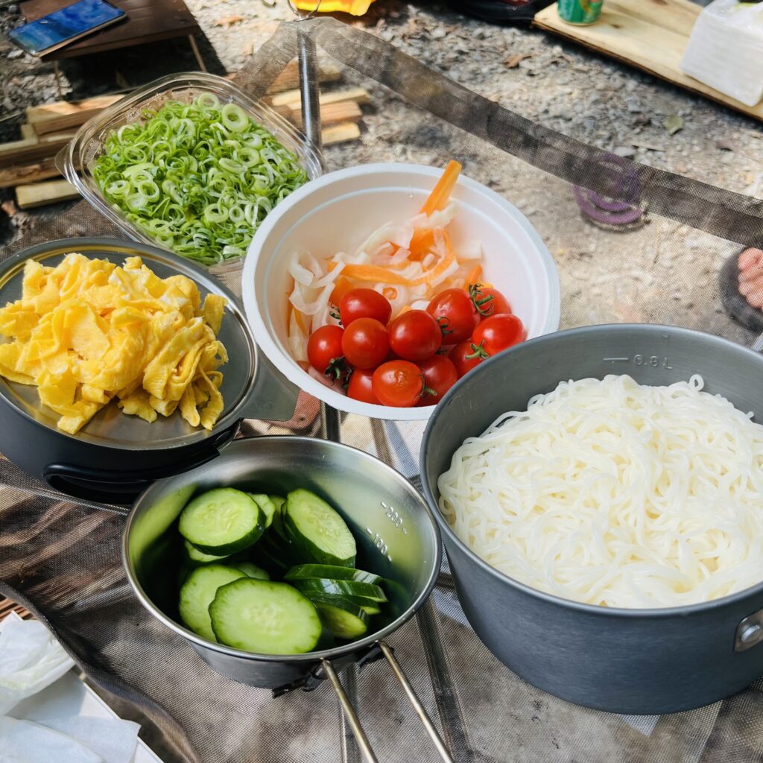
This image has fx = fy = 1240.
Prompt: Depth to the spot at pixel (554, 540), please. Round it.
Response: ~47 cm

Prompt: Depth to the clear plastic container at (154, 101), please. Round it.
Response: ~70 cm

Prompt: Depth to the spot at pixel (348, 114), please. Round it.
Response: ~66 cm

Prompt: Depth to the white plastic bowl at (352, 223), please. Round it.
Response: ~63 cm

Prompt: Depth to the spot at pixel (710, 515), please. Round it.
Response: ~46 cm

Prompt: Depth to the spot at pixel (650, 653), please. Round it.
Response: ~42 cm

